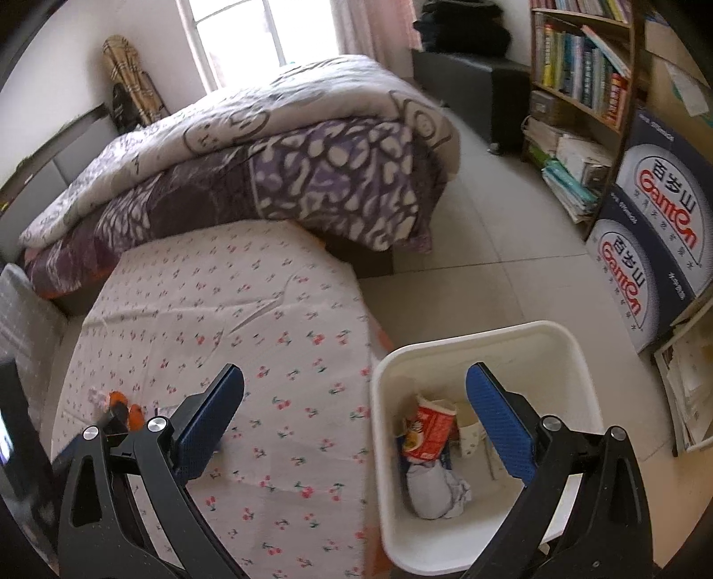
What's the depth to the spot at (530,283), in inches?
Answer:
Approx. 21.9 inches
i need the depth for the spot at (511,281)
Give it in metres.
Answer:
Approx. 0.573 metres
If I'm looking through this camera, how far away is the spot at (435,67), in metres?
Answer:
Approx. 1.145 metres
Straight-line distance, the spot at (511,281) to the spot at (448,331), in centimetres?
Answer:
Approx. 21.0 centimetres
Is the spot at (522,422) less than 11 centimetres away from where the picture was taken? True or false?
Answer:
True
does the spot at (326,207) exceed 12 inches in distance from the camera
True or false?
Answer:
True
